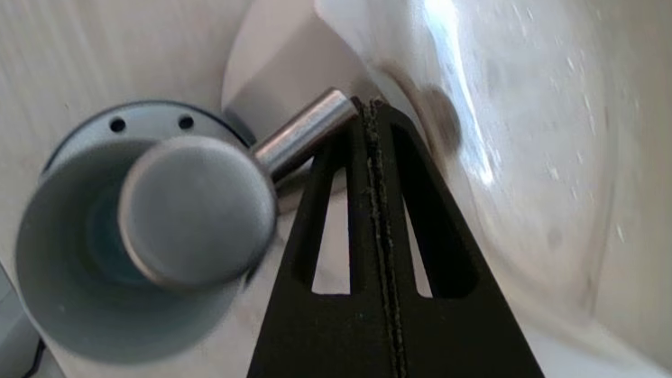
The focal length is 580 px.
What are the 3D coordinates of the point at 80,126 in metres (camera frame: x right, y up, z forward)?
(-0.139, 0.034, 0.304)

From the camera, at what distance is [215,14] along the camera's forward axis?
33.1 cm

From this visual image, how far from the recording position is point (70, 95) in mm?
309

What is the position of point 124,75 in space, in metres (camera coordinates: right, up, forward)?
(-0.120, 0.064, 0.315)

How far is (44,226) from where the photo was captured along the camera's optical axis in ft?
0.637

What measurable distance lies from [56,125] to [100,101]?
0.090 ft

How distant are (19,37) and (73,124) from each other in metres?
0.055

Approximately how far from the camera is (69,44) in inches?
12.06

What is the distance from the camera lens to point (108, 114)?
29.0 centimetres

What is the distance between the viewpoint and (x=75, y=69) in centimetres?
30.8

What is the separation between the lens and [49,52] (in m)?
0.304

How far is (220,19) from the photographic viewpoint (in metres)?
0.333

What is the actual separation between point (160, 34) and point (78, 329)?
7.24 inches

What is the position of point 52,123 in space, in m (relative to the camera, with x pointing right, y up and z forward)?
(-0.157, 0.037, 0.310)

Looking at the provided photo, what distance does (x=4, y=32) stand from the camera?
0.975ft

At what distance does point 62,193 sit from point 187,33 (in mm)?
160
